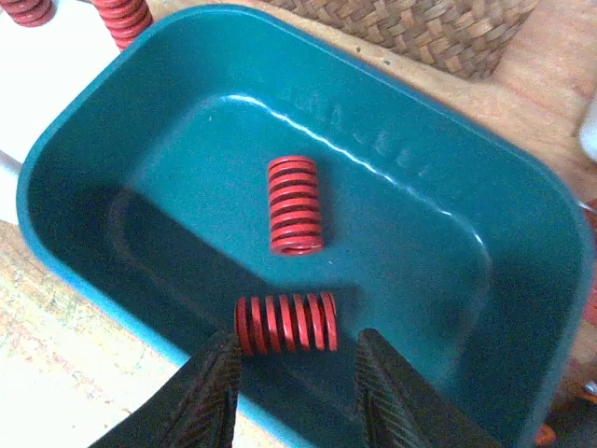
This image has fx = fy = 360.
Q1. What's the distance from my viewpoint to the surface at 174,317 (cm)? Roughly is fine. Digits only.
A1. 19

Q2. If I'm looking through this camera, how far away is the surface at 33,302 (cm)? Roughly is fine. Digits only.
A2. 21

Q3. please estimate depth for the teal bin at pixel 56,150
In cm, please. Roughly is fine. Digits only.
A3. 17

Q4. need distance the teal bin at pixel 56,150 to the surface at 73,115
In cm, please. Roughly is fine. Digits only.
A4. 2

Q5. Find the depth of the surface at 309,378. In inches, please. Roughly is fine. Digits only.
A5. 8

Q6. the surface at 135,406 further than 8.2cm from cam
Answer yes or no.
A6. Yes.

